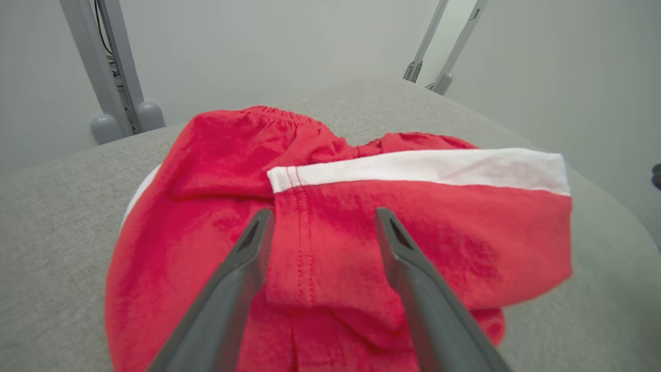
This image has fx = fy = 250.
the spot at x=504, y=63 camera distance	25.4 inches
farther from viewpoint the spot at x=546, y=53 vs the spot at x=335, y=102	The spot at x=546, y=53
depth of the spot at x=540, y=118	24.7 inches
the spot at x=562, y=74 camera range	22.3 inches
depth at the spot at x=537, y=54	23.0 inches
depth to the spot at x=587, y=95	21.8 inches
